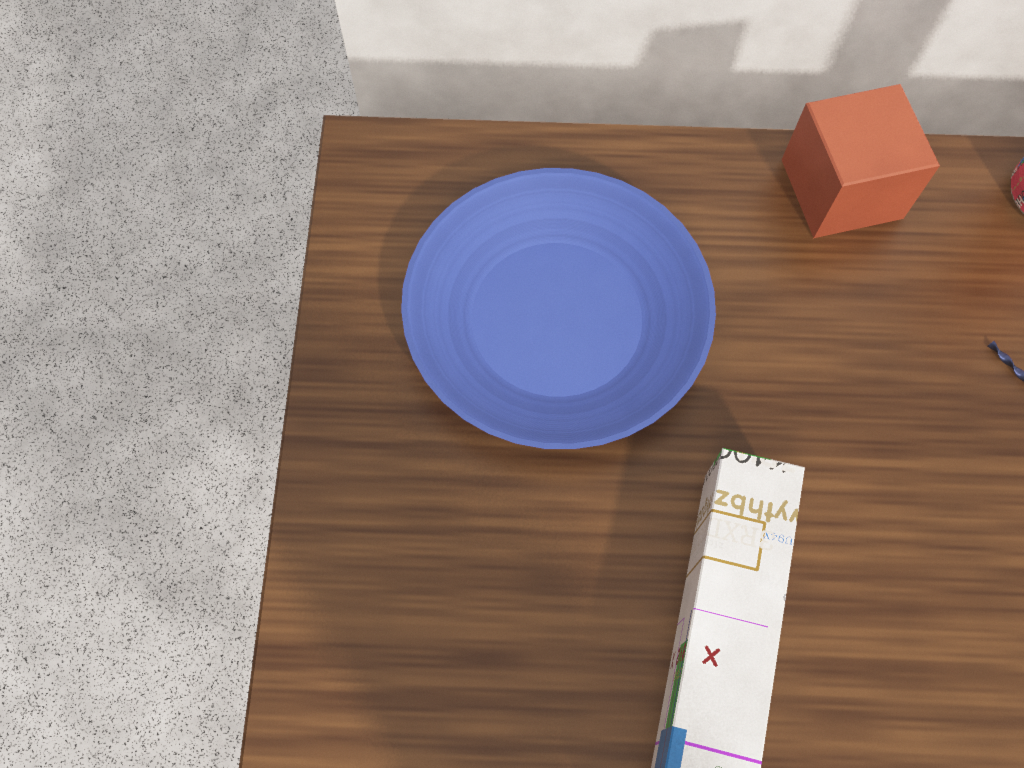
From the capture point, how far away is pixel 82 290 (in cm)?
142.7

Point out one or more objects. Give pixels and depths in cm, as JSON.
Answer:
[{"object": "plate", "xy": [558, 308], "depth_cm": 53.7}]

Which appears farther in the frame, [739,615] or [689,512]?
[689,512]

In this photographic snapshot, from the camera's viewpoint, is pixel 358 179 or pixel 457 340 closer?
pixel 457 340

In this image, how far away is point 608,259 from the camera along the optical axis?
0.548 m

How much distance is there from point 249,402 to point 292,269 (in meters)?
0.210

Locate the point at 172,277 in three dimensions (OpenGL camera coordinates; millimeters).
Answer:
(-489, 153, -1436)

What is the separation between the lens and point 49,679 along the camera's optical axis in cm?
122.5

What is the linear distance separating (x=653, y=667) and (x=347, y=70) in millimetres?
1313

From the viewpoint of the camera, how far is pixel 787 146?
1.851 feet

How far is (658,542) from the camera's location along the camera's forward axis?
0.493 meters

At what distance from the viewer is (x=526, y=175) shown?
545 mm

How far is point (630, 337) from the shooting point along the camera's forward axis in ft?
1.740

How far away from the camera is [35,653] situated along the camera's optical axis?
1236 millimetres

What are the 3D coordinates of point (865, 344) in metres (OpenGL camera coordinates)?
(0.189, 0.021, -0.534)

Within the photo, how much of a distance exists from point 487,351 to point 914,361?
227mm

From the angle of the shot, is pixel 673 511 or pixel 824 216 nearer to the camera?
pixel 673 511

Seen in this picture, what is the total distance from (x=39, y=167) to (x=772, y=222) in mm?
1299
